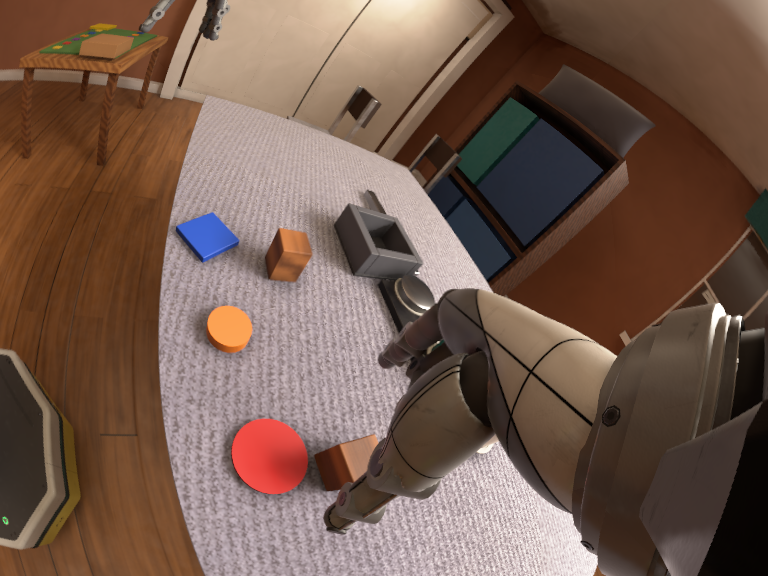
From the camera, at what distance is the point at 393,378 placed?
0.472 meters

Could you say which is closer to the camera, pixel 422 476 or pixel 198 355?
pixel 422 476

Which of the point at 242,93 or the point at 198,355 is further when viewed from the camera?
the point at 242,93

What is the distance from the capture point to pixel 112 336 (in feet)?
2.462

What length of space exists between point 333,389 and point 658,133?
11.568 ft

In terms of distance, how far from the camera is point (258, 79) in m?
2.164

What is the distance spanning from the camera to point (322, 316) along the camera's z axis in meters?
0.467

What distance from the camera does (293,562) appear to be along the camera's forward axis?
20.7cm

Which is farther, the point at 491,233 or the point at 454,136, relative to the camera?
the point at 454,136

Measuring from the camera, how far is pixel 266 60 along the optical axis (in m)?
2.035

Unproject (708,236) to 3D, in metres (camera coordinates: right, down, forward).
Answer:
(2.884, -0.458, 1.437)

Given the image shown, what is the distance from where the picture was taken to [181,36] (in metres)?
1.400

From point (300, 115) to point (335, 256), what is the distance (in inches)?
112.61

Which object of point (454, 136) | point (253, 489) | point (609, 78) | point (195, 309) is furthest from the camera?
point (454, 136)

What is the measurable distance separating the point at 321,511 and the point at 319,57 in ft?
10.552

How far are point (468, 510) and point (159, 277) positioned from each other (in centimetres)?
134.6

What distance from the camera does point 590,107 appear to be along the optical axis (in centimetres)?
134.9

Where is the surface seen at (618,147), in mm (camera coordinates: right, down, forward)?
(1464, -877, 1283)

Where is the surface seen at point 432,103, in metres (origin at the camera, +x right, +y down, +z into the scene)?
(0.572, -2.178, 2.983)

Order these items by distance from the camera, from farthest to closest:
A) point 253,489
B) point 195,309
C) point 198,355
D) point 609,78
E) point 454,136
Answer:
point 454,136 > point 609,78 > point 195,309 > point 198,355 > point 253,489

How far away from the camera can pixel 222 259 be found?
411 mm

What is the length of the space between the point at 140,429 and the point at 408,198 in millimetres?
1260

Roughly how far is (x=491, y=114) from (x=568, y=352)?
236.7 centimetres
